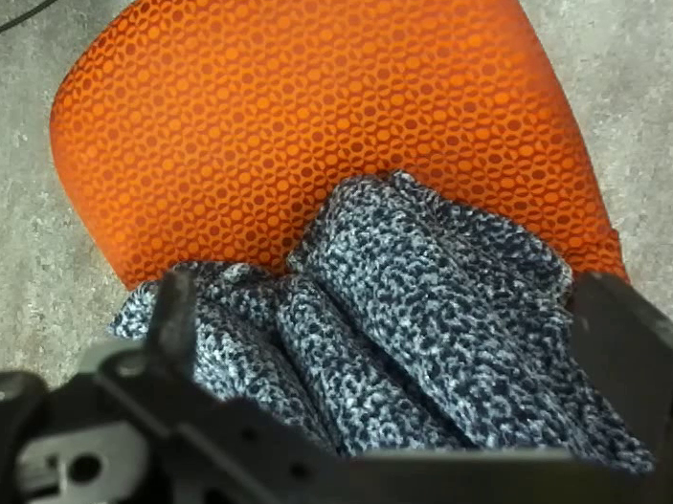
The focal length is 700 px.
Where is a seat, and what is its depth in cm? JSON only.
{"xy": [325, 58], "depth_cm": 70.6}
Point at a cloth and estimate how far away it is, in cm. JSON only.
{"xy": [392, 348], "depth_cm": 53.9}
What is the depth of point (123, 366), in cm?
11.4
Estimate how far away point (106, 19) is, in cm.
123.7
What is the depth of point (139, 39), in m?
0.742
